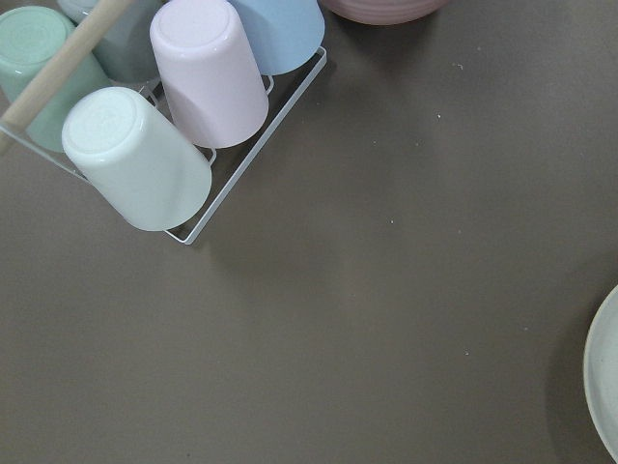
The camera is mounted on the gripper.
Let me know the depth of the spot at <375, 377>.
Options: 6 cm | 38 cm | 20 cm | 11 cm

38 cm

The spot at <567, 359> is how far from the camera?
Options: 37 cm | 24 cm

37 cm

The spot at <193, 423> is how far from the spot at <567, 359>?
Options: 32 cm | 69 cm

32 cm

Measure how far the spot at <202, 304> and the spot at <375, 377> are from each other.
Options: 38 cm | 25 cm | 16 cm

16 cm

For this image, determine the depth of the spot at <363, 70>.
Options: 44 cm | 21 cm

44 cm

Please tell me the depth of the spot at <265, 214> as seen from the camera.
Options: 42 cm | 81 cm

42 cm

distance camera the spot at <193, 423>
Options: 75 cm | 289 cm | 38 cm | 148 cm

38 cm

